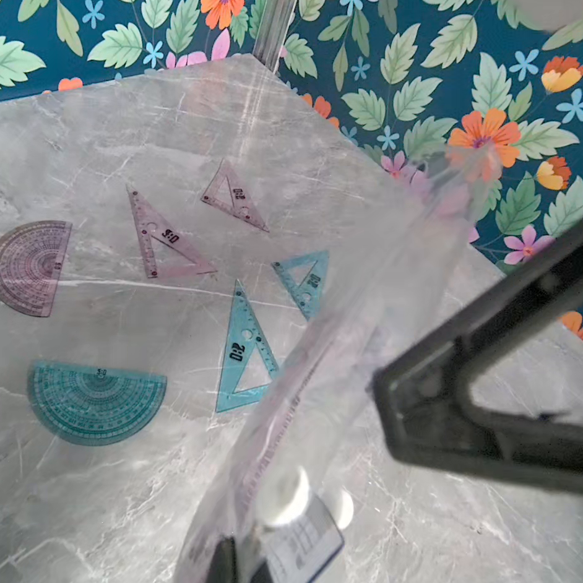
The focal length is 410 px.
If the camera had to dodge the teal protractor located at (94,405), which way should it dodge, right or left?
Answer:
right
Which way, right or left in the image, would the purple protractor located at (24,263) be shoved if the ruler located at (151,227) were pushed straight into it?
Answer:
left
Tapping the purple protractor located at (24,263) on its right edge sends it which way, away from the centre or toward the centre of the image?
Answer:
away from the centre
